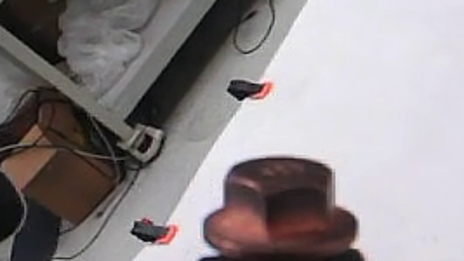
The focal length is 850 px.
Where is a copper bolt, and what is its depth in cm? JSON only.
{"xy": [278, 209], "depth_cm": 10.2}
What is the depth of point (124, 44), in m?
2.417
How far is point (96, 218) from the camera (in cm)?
227.1
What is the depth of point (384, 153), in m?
0.615
